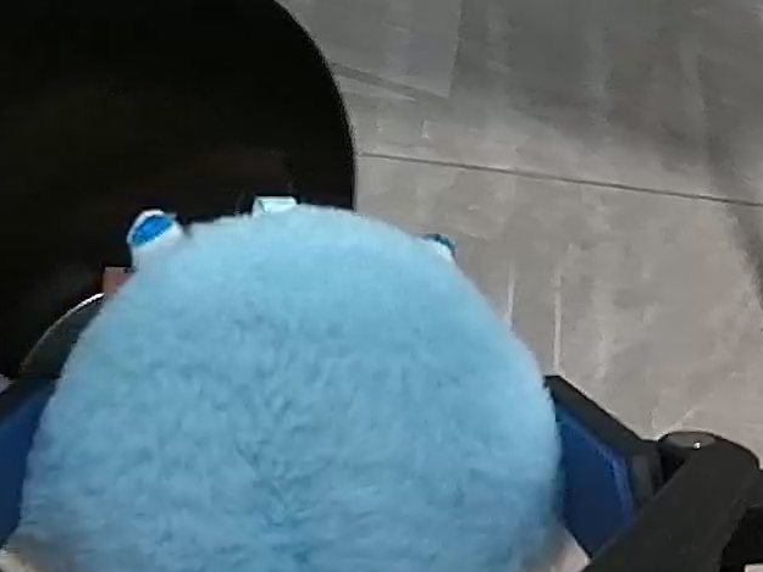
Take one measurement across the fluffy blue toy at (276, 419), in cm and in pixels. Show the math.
Actual size ~ 7.1 cm
Edges: (42, 419), (556, 419)
Size in the image = 556 - 42 = 514 px
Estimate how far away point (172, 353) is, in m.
0.117
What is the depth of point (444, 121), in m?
0.609
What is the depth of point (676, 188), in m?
0.575
